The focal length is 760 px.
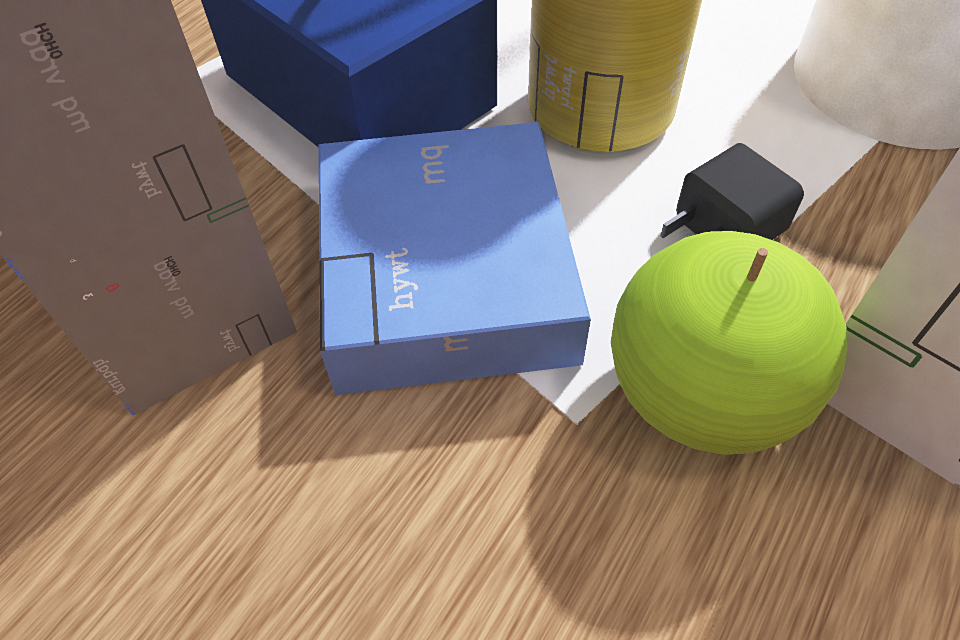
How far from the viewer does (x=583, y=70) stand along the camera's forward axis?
27.0 cm

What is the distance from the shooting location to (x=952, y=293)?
0.182m

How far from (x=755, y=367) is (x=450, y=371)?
0.094 m

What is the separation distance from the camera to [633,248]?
0.906 feet

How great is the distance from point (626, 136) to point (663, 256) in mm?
98

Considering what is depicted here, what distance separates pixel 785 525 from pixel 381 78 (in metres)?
0.192

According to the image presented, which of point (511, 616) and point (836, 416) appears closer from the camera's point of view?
point (511, 616)

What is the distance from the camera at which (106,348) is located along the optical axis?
0.704 ft

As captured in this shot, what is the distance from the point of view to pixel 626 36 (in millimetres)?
256

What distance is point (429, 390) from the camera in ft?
0.802

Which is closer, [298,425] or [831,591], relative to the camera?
[831,591]

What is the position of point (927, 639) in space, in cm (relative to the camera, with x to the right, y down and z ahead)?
(11.7, 8.3, 19.8)

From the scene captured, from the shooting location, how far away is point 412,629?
0.663ft

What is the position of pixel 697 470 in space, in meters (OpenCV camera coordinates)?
(0.065, 0.045, 0.227)

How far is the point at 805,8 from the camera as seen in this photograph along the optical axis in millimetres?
360

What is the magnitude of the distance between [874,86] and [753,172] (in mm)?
75

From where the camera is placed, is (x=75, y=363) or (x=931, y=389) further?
(x=75, y=363)
